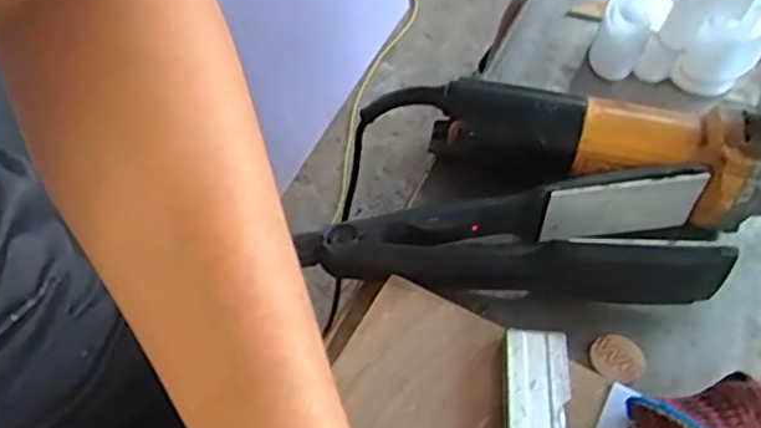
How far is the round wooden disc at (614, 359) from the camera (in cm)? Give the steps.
Endpoints: (588, 359), (645, 359)
Actual size ≈ 3.5 cm
Apparent size = 645 - 588 = 57 px
Focal length ≈ 700 px
Depth = focal length × actual size / apparent size = 700 × 3.5 / 57 = 43.0 cm
